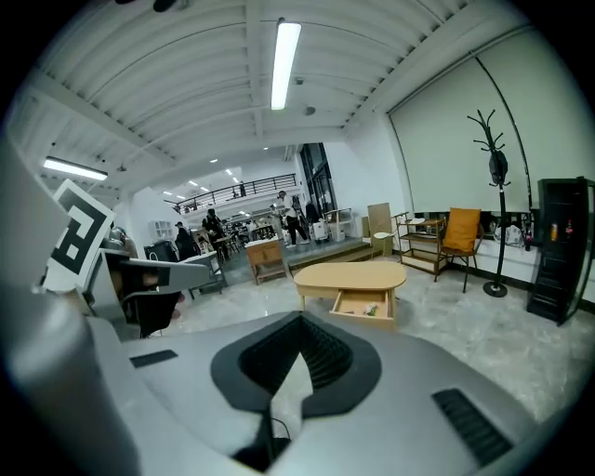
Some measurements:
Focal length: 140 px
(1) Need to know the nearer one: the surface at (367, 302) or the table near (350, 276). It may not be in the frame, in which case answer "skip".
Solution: the surface at (367, 302)
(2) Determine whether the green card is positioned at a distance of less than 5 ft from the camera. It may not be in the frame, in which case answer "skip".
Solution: skip
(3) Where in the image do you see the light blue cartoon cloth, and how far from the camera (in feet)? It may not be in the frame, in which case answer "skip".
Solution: skip
